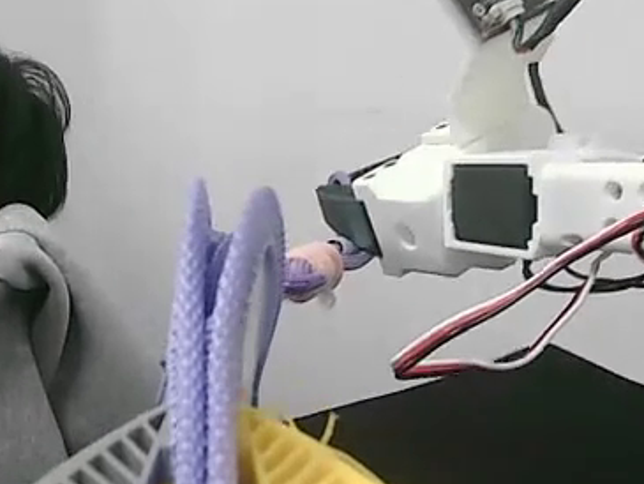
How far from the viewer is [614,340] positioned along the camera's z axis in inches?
32.28

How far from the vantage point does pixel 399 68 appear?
0.98m

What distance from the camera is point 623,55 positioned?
751 millimetres

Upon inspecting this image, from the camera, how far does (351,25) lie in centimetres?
103.0

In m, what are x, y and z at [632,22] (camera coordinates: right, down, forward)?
(0.274, -0.196, 0.740)

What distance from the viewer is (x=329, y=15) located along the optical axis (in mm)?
1058

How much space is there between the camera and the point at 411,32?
0.96 metres

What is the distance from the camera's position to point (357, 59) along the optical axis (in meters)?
1.03

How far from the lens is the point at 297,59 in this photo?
112.0cm

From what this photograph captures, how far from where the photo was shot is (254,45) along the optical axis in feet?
3.90
